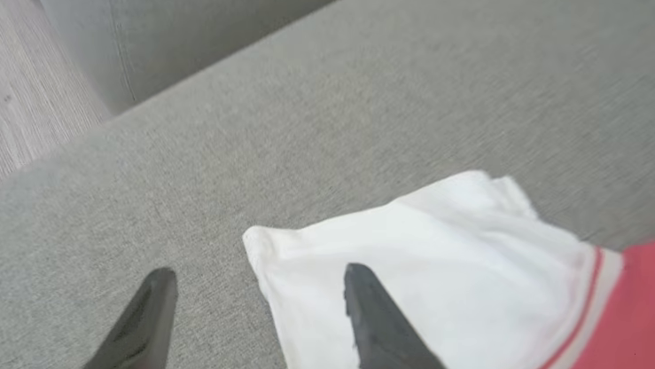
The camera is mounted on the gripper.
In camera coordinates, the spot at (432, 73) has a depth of 238mm.
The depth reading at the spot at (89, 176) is 209mm.
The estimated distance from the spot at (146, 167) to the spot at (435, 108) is 145mm.
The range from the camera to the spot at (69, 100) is 629mm.
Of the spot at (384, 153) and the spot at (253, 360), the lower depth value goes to the spot at (253, 360).
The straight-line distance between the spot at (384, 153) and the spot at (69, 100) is 602mm.
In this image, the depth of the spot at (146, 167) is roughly 211mm.
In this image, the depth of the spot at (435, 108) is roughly 226mm.
